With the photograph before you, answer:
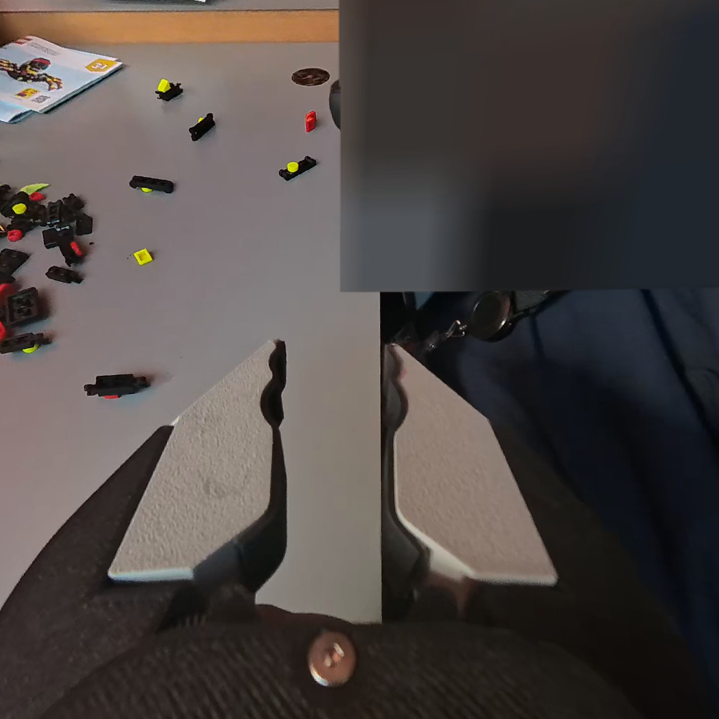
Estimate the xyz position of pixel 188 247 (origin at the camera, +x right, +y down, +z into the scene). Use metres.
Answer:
(-0.110, -0.071, 0.253)

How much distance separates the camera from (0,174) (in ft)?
0.96

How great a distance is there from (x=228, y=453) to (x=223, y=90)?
402 mm

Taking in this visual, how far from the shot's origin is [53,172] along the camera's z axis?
29.6 centimetres

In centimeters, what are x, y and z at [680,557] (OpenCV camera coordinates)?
(12.0, 7.5, 15.1)

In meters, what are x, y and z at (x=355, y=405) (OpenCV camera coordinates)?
(-0.002, 0.024, 0.192)

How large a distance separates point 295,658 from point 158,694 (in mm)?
16

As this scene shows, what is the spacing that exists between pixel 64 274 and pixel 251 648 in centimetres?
26.0

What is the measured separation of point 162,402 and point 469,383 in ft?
0.52

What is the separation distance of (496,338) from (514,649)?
0.573ft

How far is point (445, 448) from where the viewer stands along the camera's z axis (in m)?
0.09

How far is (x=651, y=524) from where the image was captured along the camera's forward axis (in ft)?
0.52

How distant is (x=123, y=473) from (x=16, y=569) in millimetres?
128

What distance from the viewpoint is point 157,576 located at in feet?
0.19

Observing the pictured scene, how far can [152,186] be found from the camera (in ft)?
0.92

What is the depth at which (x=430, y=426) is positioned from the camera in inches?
3.69

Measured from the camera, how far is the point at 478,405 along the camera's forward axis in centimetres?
20.5

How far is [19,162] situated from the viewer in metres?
0.30
